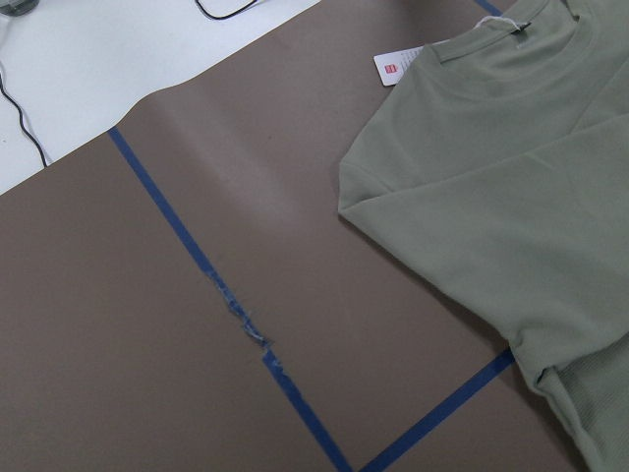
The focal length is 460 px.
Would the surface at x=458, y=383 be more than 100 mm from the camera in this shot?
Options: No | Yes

Yes

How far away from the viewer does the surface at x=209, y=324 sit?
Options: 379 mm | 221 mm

379 mm

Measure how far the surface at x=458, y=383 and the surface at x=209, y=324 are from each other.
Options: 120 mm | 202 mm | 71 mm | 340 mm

202 mm

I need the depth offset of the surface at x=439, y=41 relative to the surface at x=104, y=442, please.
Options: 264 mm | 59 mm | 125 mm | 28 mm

125 mm

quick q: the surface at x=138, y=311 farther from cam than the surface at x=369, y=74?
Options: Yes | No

No

